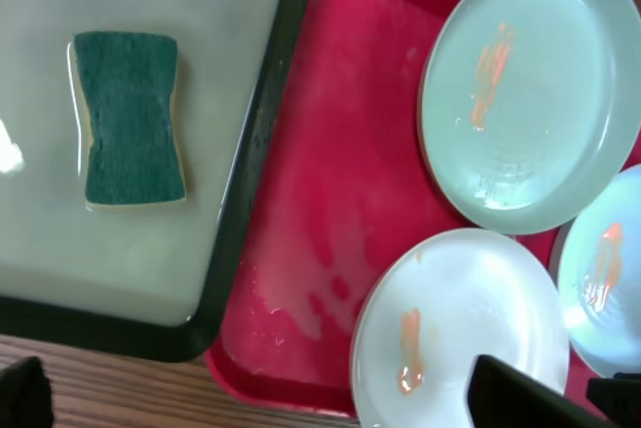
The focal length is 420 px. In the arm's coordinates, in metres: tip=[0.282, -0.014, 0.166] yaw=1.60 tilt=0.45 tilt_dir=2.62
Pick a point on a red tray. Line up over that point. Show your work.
Red tray: pixel (351, 201)
Going straight down, the gripper lands at: (189, 260)
Error right in the picture: about 0.110 m
Error up in the picture: about 0.038 m
Picture right, in the arm's axes = (cos(yaw), sin(yaw)) = (cos(1.60), sin(1.60)) = (-0.029, 1.000)
Picture up, in the arm's axes = (-sin(yaw), cos(yaw)) = (-1.000, -0.029)
Move = error right * picture right + error up * picture up = 0.110 * (-0.029, 1.000) + 0.038 * (-1.000, -0.029) = (-0.041, 0.109) m
New position = tip + move = (0.282, -0.014) + (-0.041, 0.109) = (0.241, 0.095) m
Length of the move = sqrt((-0.041)^2 + 0.109^2) = 0.116 m
Lined up to begin with (within 0.02 m)? 0.116 >= 0.02, so no
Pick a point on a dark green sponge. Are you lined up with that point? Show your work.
Dark green sponge: pixel (127, 60)
Going straight down, the gripper lands at: (189, 260)
Error right in the picture: about -0.036 m
Error up in the picture: about 0.111 m
Picture right, in the arm's axes = (cos(yaw), sin(yaw)) = (cos(1.60), sin(1.60)) = (-0.029, 1.000)
Picture up, in the arm's axes = (-sin(yaw), cos(yaw)) = (-1.000, -0.029)
Move = error right * picture right + error up * picture up = -0.036 * (-0.029, 1.000) + 0.111 * (-1.000, -0.029) = (-0.110, -0.039) m
New position = tip + move = (0.282, -0.014) + (-0.110, -0.039) = (0.172, -0.053) m
Length of the move = sqrt((-0.110)^2 + (-0.039)^2) = 0.117 m
Lined up (within 0.02 m)? 0.117 >= 0.02, so no
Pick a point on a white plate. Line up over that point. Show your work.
White plate: pixel (469, 278)
Going straight down, the gripper lands at: (189, 260)
Error right in the picture: about 0.206 m
Error up in the picture: about -0.018 m
Picture right, in the arm's axes = (cos(yaw), sin(yaw)) = (cos(1.60), sin(1.60)) = (-0.029, 1.000)
Picture up, in the arm's axes = (-sin(yaw), cos(yaw)) = (-1.000, -0.029)
Move = error right * picture right + error up * picture up = 0.206 * (-0.029, 1.000) + (-0.018) * (-1.000, -0.029) = (0.012, 0.207) m
New position = tip + move = (0.282, -0.014) + (0.012, 0.207) = (0.294, 0.193) m
Length of the move = sqrt(0.012^2 + 0.207^2) = 0.207 m
Lined up to begin with (within 0.02 m)? 0.207 >= 0.02, so no
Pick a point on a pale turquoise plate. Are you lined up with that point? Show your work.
Pale turquoise plate: pixel (536, 90)
Going straight down, the gripper lands at: (189, 260)
Error right in the picture: about 0.255 m
Error up in the picture: about 0.122 m
Picture right, in the arm's axes = (cos(yaw), sin(yaw)) = (cos(1.60), sin(1.60)) = (-0.029, 1.000)
Picture up, in the arm's axes = (-sin(yaw), cos(yaw)) = (-1.000, -0.029)
Move = error right * picture right + error up * picture up = 0.255 * (-0.029, 1.000) + 0.122 * (-1.000, -0.029) = (-0.129, 0.251) m
New position = tip + move = (0.282, -0.014) + (-0.129, 0.251) = (0.153, 0.237) m
Length of the move = sqrt((-0.129)^2 + 0.251^2) = 0.282 m
Lined up (within 0.02 m)? 0.282 >= 0.02, so no
